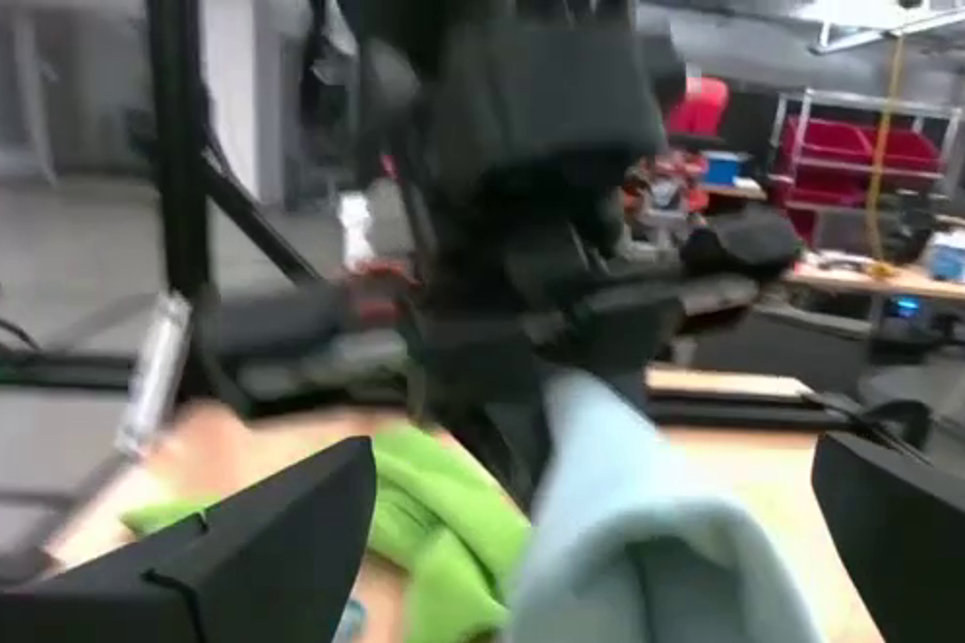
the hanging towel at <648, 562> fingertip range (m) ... 0.032
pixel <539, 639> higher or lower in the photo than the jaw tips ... lower
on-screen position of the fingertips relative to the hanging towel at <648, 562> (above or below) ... above
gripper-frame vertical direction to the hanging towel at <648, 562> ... down
